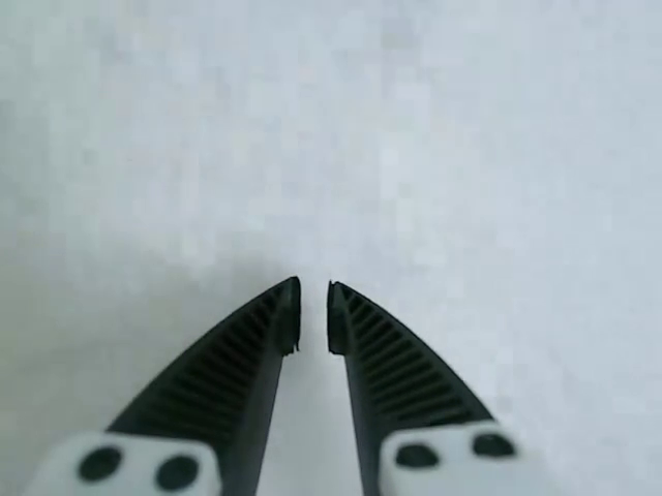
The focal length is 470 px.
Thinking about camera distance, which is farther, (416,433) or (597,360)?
(597,360)

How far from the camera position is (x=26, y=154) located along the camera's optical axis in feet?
0.446

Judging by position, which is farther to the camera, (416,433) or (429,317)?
(429,317)

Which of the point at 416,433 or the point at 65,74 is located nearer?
the point at 416,433

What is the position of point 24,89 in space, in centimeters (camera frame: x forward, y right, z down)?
(13.7, -8.8, -4.5)

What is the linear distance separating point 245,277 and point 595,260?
0.117m

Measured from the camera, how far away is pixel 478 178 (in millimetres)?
155

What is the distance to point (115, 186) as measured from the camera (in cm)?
13.9

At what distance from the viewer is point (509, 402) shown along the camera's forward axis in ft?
0.497

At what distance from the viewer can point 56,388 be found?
13.4 cm

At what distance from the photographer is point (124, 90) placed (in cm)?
14.1

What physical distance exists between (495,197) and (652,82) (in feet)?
0.241

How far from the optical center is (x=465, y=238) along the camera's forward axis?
15.3 centimetres

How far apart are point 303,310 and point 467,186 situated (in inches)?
2.63

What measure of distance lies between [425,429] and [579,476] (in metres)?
0.105

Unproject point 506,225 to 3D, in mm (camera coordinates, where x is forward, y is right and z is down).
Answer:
(155, 59, -6)

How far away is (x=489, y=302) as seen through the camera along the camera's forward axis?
6.02 inches

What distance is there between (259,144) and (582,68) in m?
0.114

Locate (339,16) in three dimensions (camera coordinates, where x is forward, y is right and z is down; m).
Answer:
(0.151, 0.004, -0.073)

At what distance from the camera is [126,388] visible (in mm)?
136

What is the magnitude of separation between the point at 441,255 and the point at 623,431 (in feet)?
0.280
